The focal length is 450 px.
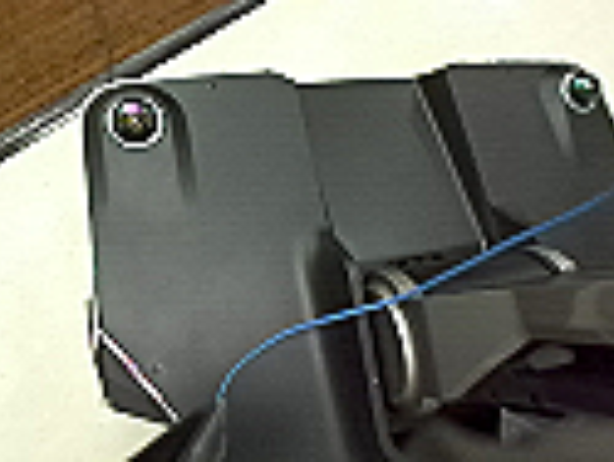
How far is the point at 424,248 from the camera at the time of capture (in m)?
0.494

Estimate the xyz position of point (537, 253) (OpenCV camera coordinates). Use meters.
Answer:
(0.215, 0.021, 0.425)

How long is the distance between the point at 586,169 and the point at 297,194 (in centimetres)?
37.4

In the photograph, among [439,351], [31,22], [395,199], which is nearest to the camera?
[439,351]

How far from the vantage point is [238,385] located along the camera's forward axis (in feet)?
1.256

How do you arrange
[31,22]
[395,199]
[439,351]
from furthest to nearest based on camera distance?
1. [31,22]
2. [395,199]
3. [439,351]

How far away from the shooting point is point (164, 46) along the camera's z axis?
29.83 inches

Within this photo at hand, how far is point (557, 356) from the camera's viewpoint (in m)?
0.301

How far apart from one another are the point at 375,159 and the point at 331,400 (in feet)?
0.905

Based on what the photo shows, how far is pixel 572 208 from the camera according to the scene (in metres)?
0.539

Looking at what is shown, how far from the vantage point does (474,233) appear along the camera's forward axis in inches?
20.38

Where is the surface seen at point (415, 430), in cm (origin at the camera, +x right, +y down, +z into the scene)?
(9.0, 16.6, 37.5)

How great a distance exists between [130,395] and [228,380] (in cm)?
8.5

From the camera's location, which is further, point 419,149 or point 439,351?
point 419,149

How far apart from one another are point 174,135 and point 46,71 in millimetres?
399

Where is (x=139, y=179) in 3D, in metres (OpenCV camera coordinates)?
(-0.161, -0.050, 0.423)

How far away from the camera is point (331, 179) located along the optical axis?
0.502 meters

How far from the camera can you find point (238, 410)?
377 millimetres

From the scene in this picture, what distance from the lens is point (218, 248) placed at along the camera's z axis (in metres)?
0.420

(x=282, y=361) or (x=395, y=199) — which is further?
(x=395, y=199)

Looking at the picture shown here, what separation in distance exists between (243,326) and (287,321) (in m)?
0.040

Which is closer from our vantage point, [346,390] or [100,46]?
[346,390]

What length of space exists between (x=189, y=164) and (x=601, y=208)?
48.4 cm
